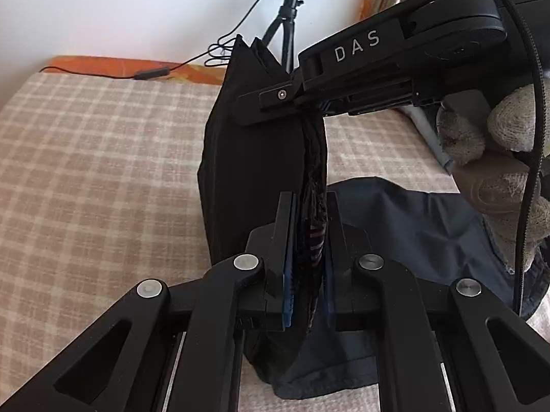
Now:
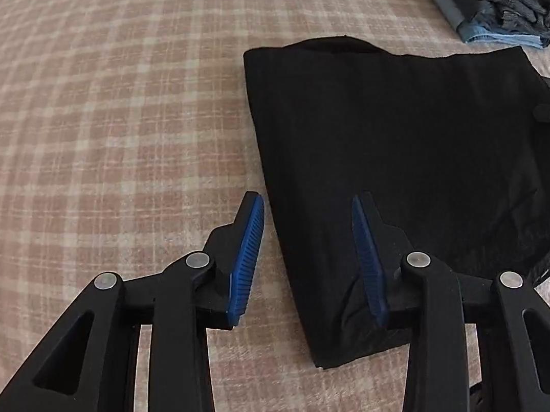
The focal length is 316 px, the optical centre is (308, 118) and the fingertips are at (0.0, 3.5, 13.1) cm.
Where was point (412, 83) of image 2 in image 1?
[418, 208]
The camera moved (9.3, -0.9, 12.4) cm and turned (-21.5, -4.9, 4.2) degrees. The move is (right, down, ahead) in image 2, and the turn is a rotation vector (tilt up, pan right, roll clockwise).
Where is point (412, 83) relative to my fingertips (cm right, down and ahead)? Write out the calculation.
Match in image 1: (418, 208)
Lens distortion: too large to triangulate
Estimated depth ~ 28.0 cm
Right of the camera ~ 9.7 cm
Down from the camera ~ -3.3 cm
From the fingertips = (right, down, depth) - fingertips = (9.7, -3.3, 28.0) - (0.0, 3.5, 13.1) = (9.7, -6.8, 14.9) cm
Between the fingers? no
